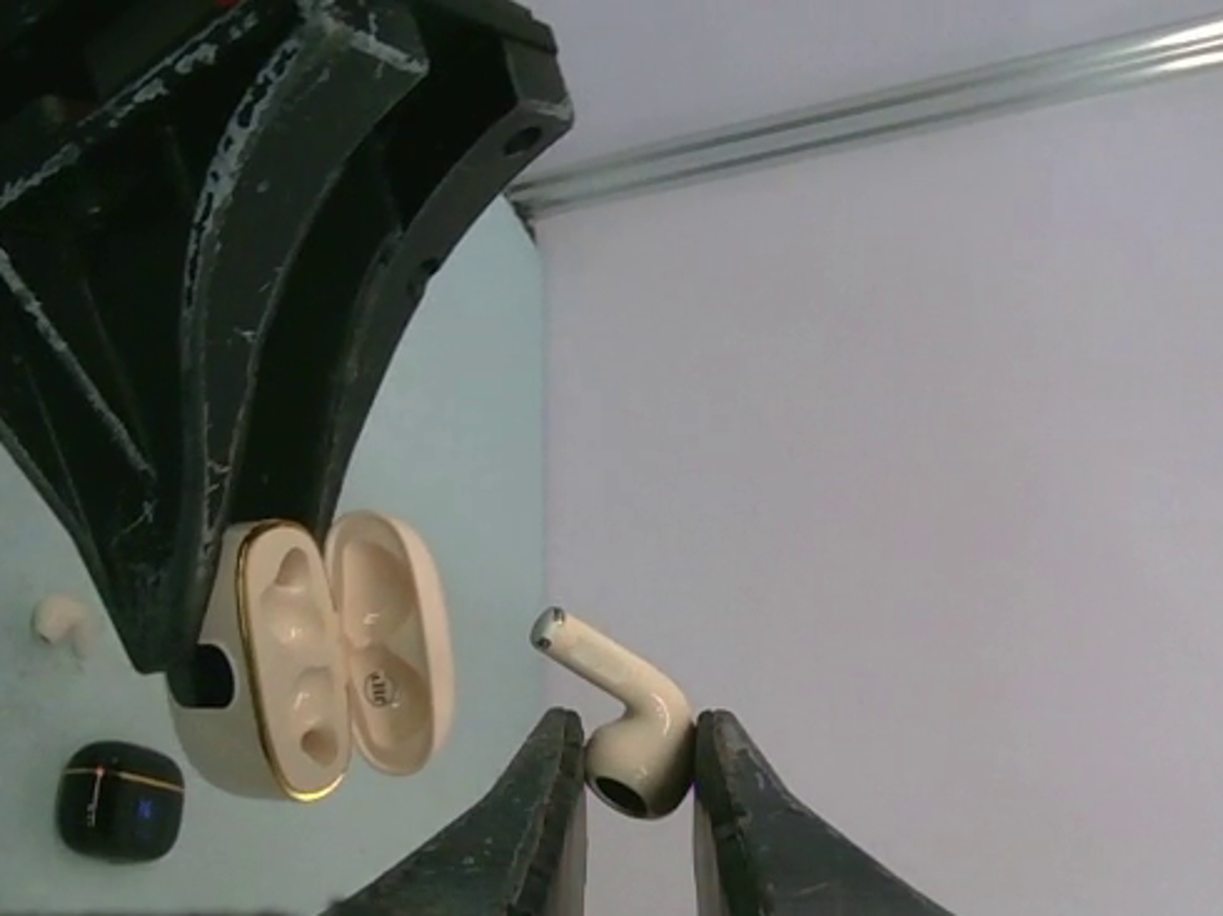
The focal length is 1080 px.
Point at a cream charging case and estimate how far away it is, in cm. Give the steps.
Location: (313, 685)
Edge pixels: (172, 674), (450, 643)
Size in pixels = √((450 - 172)² + (674 - 643)²) = 280 px
Real size ≈ 5.1 cm
Distance = focal length × real size / size in pixels = 1080 × 5.1 / 280 = 19.7 cm
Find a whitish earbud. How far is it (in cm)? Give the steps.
Location: (637, 760)
Edge pixels: (592, 626), (667, 814)
Size in pixels = √((667 - 592)² + (814 - 626)²) = 202 px
Real size ≈ 2.6 cm
Distance = focal length × real size / size in pixels = 1080 × 2.6 / 202 = 13.9 cm
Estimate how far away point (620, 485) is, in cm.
92.7
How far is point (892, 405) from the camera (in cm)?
86.2
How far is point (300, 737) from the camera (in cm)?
20.0
